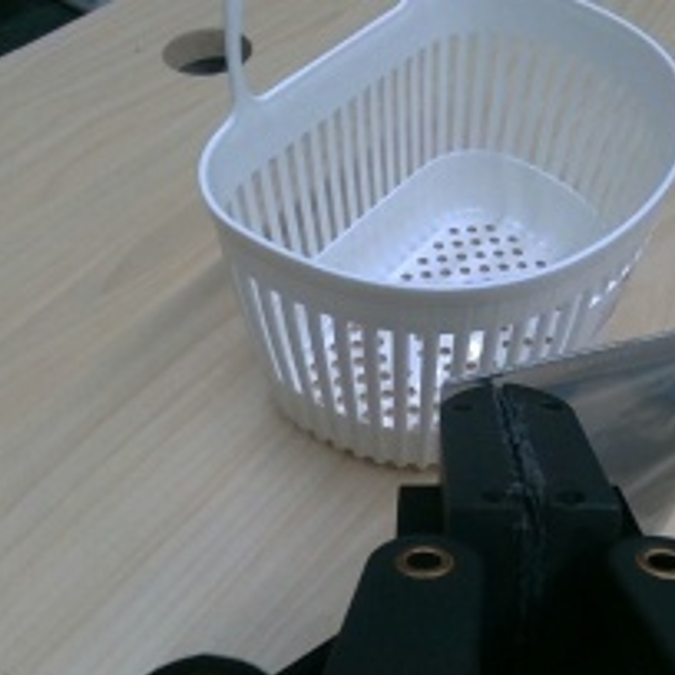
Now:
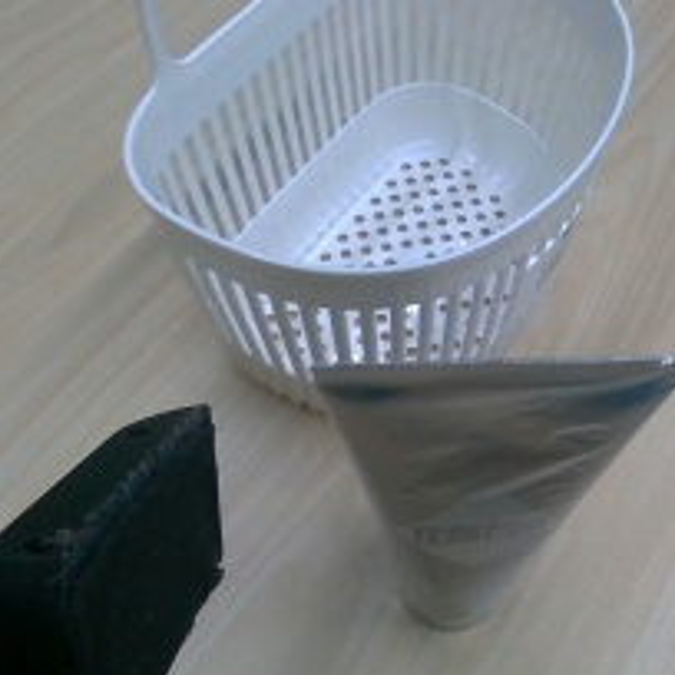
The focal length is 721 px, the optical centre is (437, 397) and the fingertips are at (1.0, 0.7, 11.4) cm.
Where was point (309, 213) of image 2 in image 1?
[359, 267]
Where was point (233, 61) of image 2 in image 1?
[305, 104]
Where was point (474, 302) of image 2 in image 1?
[536, 340]
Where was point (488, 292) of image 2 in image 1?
[550, 330]
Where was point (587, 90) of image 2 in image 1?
[638, 156]
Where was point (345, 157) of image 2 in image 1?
[396, 216]
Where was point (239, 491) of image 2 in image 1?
[276, 536]
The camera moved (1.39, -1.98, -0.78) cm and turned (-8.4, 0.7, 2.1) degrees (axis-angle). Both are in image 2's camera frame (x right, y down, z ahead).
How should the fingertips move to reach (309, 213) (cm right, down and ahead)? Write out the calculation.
Match in image 1: (359, 267)
Lens distortion: small
With the camera's turn undone = (359, 267) rotated by (8.4, -0.7, -2.1) degrees = (340, 157)
Shift in y = 157 − 213 = -56 px
Pixels from centre = 157 − 397 = -240 px
Depth = (focal length × move down − pixels from centre × move ahead) / shift = (721 × (-1.98) − (-240) × (-0.78)) / (-56) = (-1427.58 − 187.2) / (-56) = -1614.78 / (-56) = 28.8 cm
Right of the camera = (x − centre x) × depth / focal length = (309 − 437) × 28.8 / 721 = -5.1 cm
Down from the camera = (y − centre y) × depth / focal length = (213 − 397) × 28.8 / 721 = -7.3 cm
Offset = (right, down, depth) − fingertips = (-5.1, -7.3, 28.8) − (1.0, 0.7, 11.4) = (-6.1, -8.0, 17.4) cm
Would the fingertips close on that exact spot? no
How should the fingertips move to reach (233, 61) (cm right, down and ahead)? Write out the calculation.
Match in image 1: (305, 104)
Lens distortion: small
With the camera's turn undone = (305, 104) rotated by (8.4, -0.7, -2.1) degrees = (272, -23)
Shift in y = -23 − 61 = -84 px
Pixels from centre = -23 − 397 = -420 px
Depth = (focal length × move down − pixels from centre × move ahead) / shift = (721 × (-1.98) − (-420) × (-0.78)) / (-84) = (-1427.58 − 327.6) / (-84) = -1755.18 / (-84) = 20.9 cm
Right of the camera = (x − centre x) × depth / focal length = (233 − 437) × 20.9 / 721 = -5.9 cm
Down from the camera = (y − centre y) × depth / focal length = (61 − 397) × 20.9 / 721 = -9.7 cm
Offset = (right, down, depth) − fingertips = (-5.9, -9.7, 20.9) − (1.0, 0.7, 11.4) = (-6.9, -10.4, 9.5) cm
Would the fingertips close on that exact spot? no
